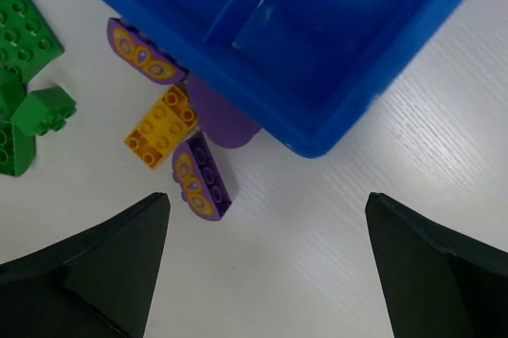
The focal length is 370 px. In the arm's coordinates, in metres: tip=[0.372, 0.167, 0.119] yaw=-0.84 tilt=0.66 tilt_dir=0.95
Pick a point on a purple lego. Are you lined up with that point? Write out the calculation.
Purple lego: at (130, 44)
Where the gripper would land if lowered straight down: (298, 139)
Error right in the picture ≈ -0.110 m
Error up in the picture ≈ 0.068 m
Picture right, in the arm's axes = (cos(yaw), sin(yaw)) = (cos(-0.84), sin(-0.84)) = (0.667, -0.745)
Picture up, in the arm's axes = (-sin(yaw), cos(yaw)) = (0.745, 0.667)
Move = error right × picture right + error up × picture up = -0.110 × (0.667, -0.745) + 0.068 × (0.745, 0.667) = (-0.023, 0.127) m
Goal = tip + move = (0.372, 0.167) + (-0.023, 0.127) = (0.349, 0.294) m
Length of the move = √((-0.023)² + 0.127²) = 0.129 m
Lined up (within 0.02 m)? 0.129 ≥ 0.02, so no
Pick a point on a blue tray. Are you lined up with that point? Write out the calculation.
Blue tray: at (299, 13)
Where the gripper would land if lowered straight down: (298, 139)
Error right in the picture ≈ 0.000 m
Error up in the picture ≈ 0.087 m
Picture right, in the arm's axes = (cos(yaw), sin(yaw)) = (cos(-0.84), sin(-0.84)) = (0.667, -0.745)
Picture up, in the arm's axes = (-sin(yaw), cos(yaw)) = (0.745, 0.667)
Move = error right × picture right + error up × picture up = 0.000 × (0.667, -0.745) + 0.087 × (0.745, 0.667) = (0.065, 0.058) m
Goal = tip + move = (0.372, 0.167) + (0.065, 0.058) = (0.437, 0.225) m
Length of the move = √(0.065² + 0.058²) = 0.087 m
Lined up (within 0.02 m)? 0.087 ≥ 0.02, so no
